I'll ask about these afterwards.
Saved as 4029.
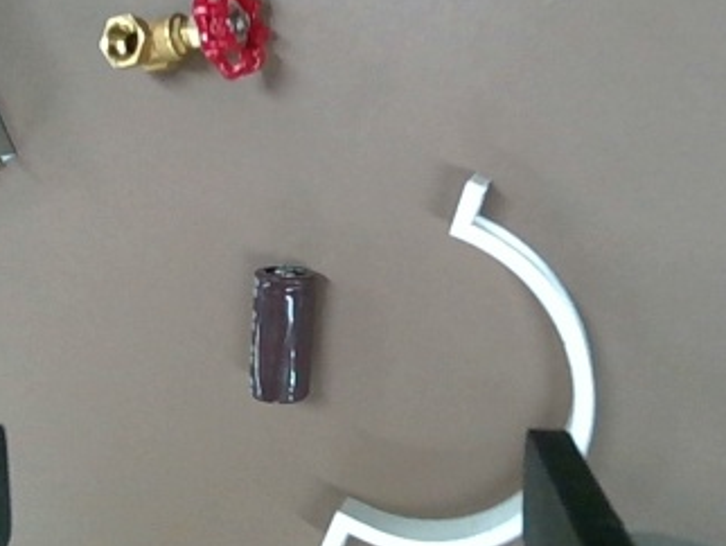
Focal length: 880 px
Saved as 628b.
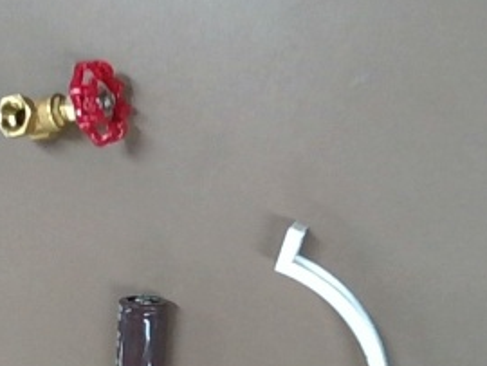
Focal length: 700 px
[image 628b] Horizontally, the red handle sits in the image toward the left.
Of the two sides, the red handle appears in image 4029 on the left.
